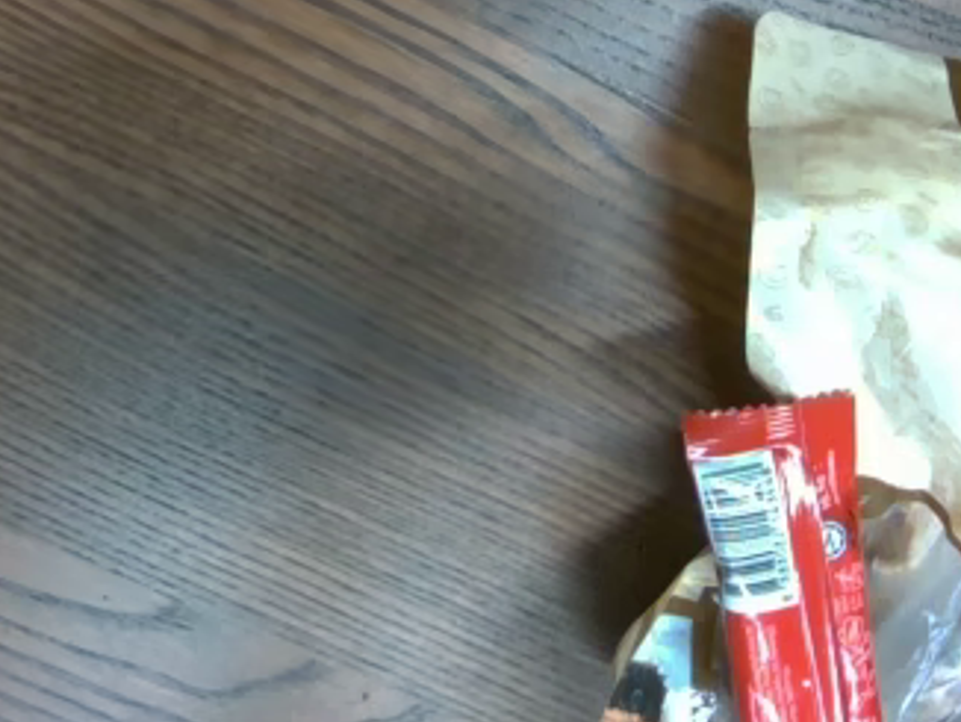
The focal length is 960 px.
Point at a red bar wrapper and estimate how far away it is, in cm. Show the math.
Position in the image: (767, 452)
Endpoints: (723, 591), (861, 578)
Size in pixels = √((861 − 723)² + (591 − 578)²) = 139 px
Actual size ≈ 2.8 cm
Depth = focal length × actual size / size in pixels = 960 × 2.8 / 139 = 19.3 cm
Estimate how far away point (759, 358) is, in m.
0.19
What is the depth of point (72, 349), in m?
0.23
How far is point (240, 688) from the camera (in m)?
0.25
